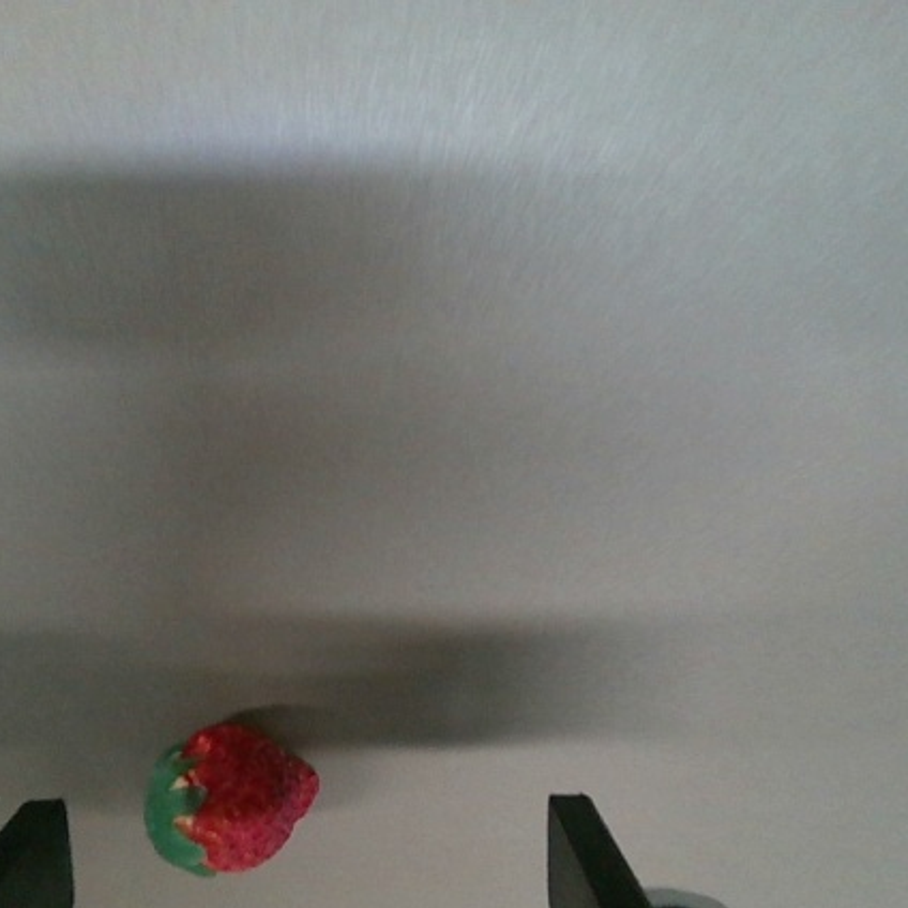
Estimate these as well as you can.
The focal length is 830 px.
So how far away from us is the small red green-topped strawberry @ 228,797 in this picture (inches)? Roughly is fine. Roughly 7 in.
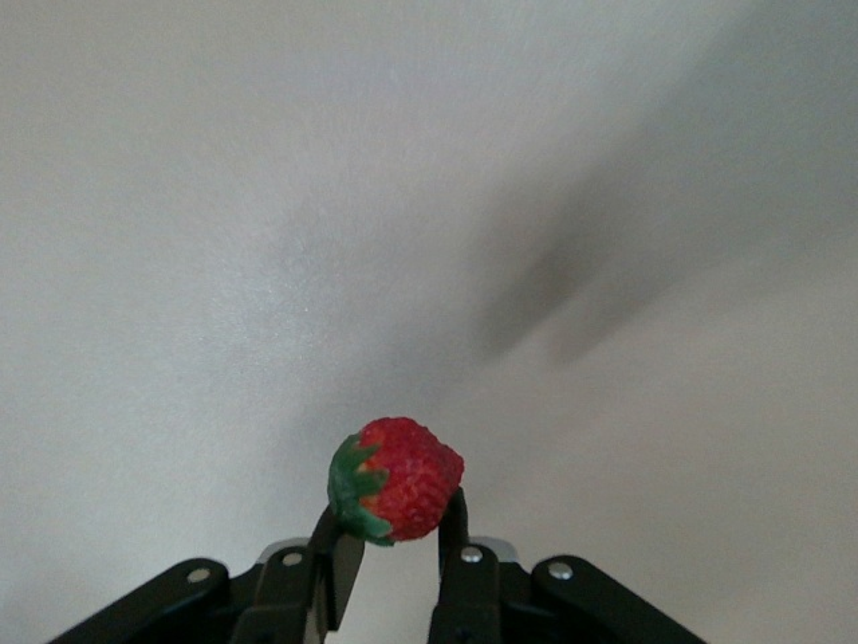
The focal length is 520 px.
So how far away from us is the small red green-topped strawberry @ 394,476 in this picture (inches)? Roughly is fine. Roughly 5 in.
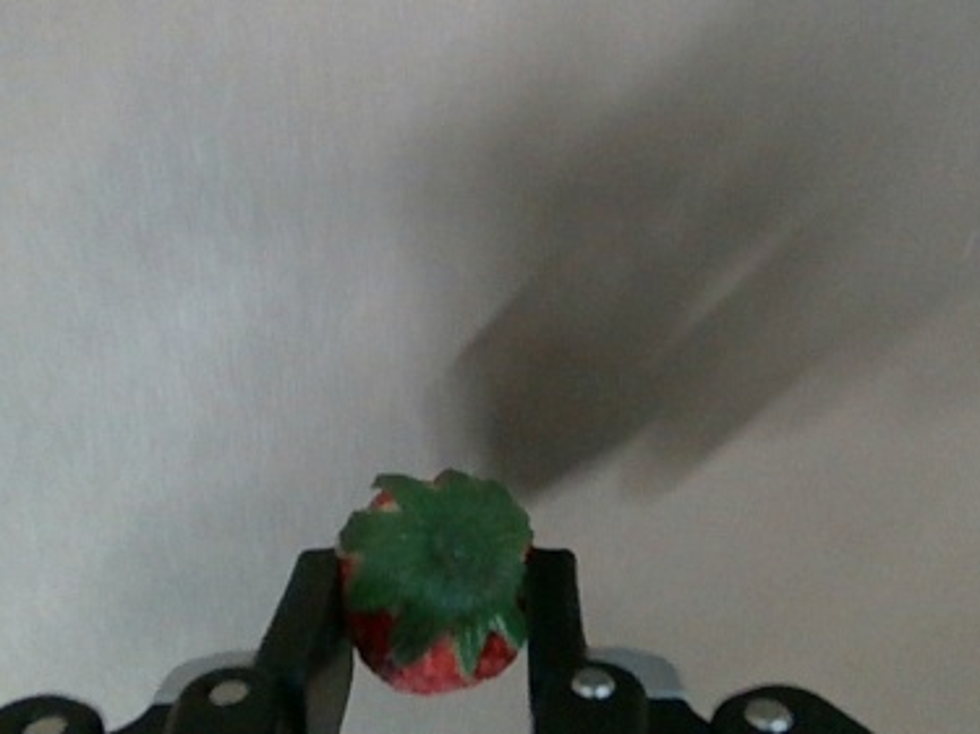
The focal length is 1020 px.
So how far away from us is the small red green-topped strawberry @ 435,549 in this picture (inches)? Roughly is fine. Roughly 6 in.
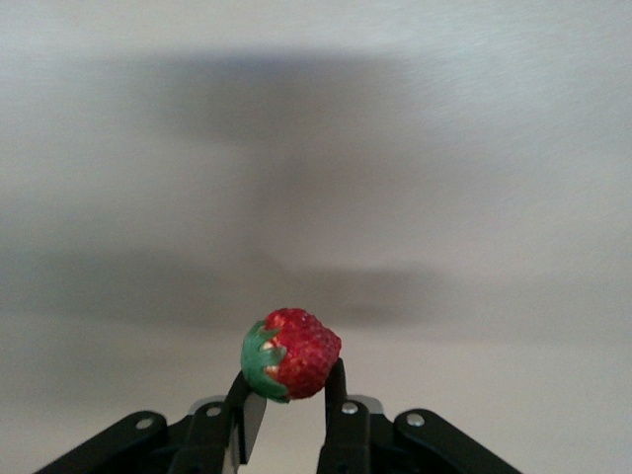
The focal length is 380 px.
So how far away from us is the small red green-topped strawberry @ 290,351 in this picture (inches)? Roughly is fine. Roughly 5 in.
